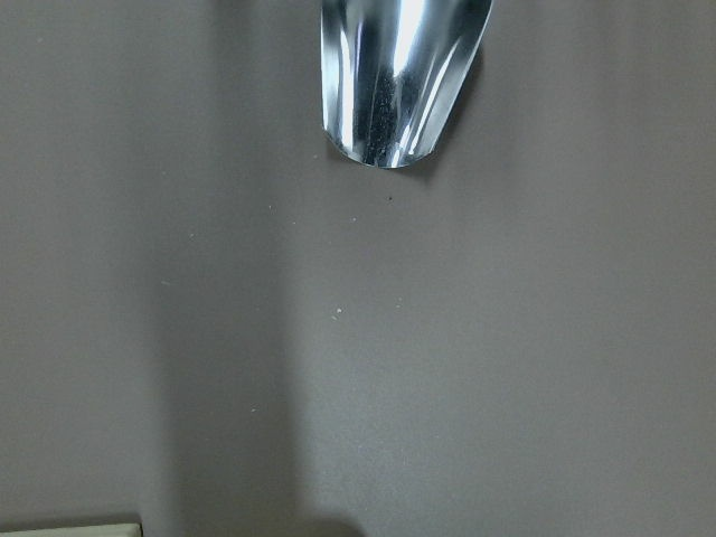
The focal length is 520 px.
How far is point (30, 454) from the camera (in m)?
0.348
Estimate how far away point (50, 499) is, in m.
0.350
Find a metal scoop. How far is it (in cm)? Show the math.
Position in the image: (396, 56)
Edge pixels: (322, 83), (462, 83)
Size in the image = 462 - 322 = 140 px
Actual size ≈ 8.4 cm
Distance = focal length × actual size / size in the image = 520 × 8.4 / 140 = 31.2 cm
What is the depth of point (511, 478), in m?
0.346
